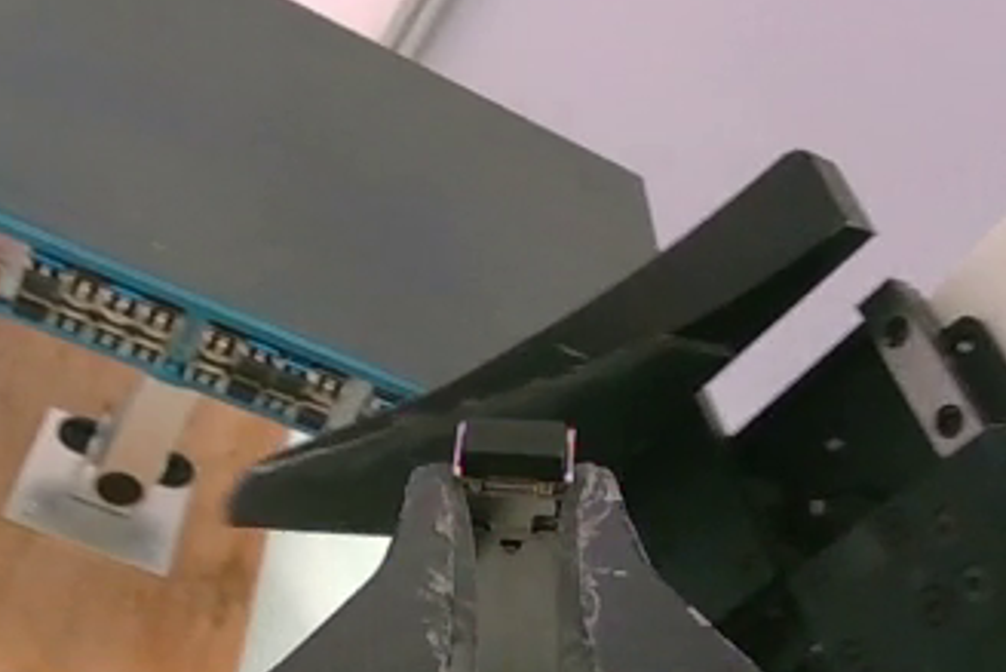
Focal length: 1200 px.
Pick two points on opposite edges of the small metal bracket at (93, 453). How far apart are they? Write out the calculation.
Real span: about 10.2 cm
Endpoints: (38, 434), (191, 488)
Apparent span = sqrt((191 - 38)^2 + (488 - 434)^2) = 162 px
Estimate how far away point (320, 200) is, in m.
0.53
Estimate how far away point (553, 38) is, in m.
1.00
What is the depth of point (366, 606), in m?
0.10
